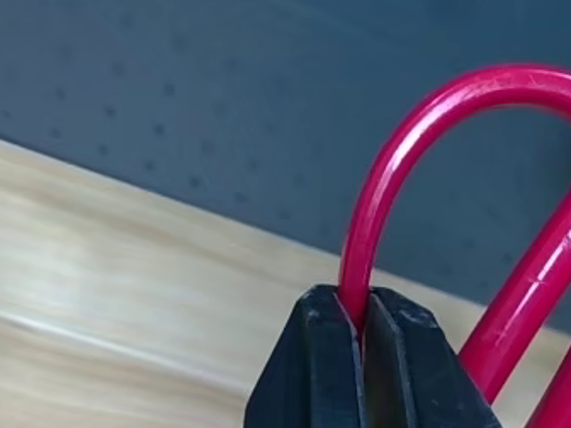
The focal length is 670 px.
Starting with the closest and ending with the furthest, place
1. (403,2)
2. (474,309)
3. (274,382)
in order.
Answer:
(274,382)
(403,2)
(474,309)

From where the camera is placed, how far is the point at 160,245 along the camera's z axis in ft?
1.090

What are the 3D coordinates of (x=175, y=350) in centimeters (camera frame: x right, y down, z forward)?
(-4.8, 6.1, 29.2)

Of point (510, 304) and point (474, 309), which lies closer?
point (510, 304)

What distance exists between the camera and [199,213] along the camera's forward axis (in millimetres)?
353

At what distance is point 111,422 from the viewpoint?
26.0 centimetres

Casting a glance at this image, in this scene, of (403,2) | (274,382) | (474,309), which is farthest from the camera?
(474,309)

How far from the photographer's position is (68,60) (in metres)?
0.297

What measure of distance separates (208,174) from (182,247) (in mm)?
39

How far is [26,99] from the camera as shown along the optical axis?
312 mm

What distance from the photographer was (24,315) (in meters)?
0.284

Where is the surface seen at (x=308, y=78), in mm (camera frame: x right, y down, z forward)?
(10, -57, 293)

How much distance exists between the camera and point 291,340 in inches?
3.99

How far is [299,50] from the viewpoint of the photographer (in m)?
0.284

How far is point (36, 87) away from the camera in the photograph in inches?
12.11

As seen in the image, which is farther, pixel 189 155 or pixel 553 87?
pixel 189 155

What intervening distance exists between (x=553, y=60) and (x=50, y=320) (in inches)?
9.36

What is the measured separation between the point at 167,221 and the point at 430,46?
15.5cm

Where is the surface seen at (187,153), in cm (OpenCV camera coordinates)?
(-4.7, -2.8, 32.5)

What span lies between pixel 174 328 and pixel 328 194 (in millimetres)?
101

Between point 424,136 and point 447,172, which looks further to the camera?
point 447,172

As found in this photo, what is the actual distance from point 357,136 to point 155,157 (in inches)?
3.85
